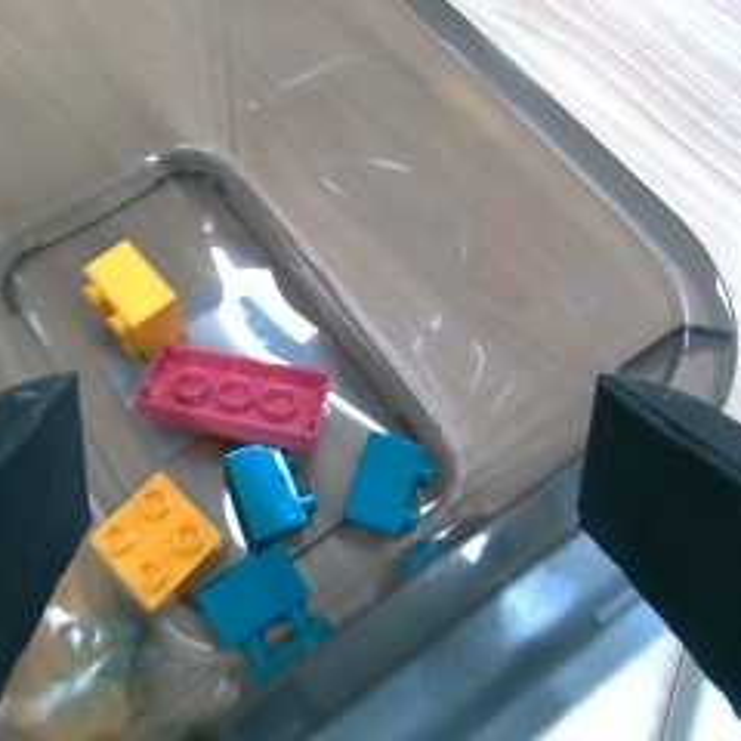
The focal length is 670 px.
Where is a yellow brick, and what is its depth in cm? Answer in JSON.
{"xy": [155, 541], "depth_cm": 21.2}
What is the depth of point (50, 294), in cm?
27.6
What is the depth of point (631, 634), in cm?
11.6
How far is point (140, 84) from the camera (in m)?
0.32
